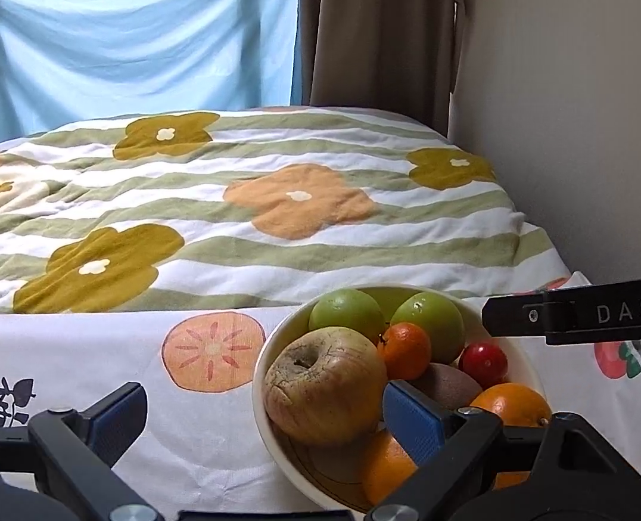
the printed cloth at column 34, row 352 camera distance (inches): 12.0
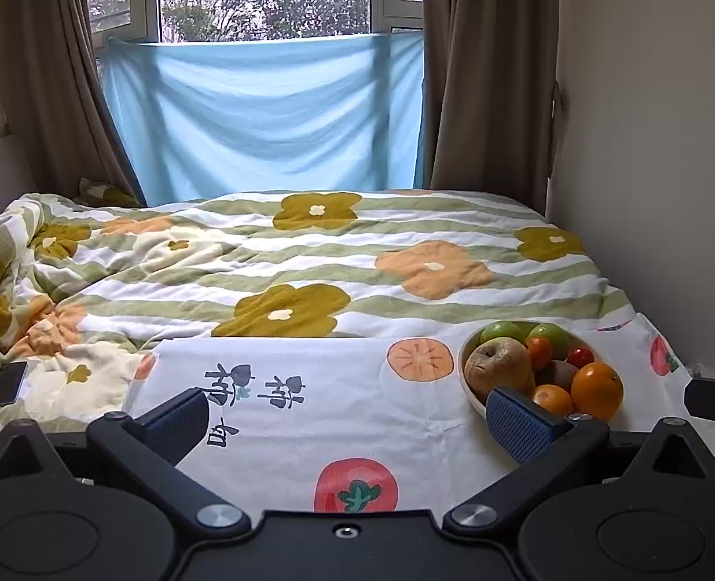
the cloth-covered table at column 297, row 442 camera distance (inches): 16.4
